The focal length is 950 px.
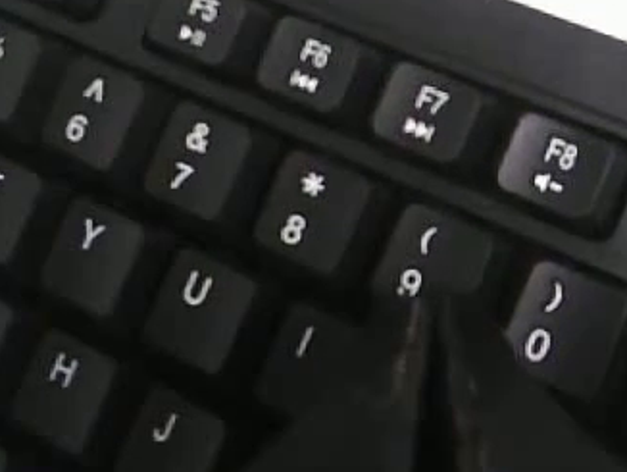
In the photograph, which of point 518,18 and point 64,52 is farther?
point 64,52

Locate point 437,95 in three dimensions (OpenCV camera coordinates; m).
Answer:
(0.017, -0.019, 0.129)

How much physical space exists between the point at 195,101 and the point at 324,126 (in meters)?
0.021

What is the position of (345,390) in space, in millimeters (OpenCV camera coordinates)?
(3, 15, 92)

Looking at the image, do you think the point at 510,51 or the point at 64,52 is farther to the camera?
the point at 64,52

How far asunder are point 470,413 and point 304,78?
2.54 inches

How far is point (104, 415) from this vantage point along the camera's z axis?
14.4 centimetres

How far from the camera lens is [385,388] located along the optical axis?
0.092 m

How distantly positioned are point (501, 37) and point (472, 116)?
1.3 cm

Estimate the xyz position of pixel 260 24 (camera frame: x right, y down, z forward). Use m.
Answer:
(-0.008, -0.031, 0.140)

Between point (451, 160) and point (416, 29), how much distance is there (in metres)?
0.021

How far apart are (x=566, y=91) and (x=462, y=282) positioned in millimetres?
30

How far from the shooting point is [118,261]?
0.144 meters

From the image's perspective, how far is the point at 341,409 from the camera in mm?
88

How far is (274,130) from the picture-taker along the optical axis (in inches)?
5.49

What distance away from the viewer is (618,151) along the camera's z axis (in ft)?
0.400

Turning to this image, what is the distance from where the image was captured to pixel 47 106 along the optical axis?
152 mm

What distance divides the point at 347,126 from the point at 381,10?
0.059 feet

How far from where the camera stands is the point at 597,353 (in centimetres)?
12.0

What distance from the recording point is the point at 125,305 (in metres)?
0.144
